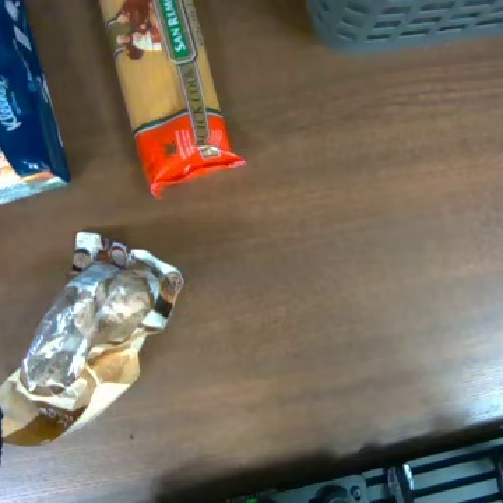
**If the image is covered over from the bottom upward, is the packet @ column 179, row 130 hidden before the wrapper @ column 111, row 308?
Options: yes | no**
no

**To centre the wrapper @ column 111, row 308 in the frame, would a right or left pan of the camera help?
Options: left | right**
left

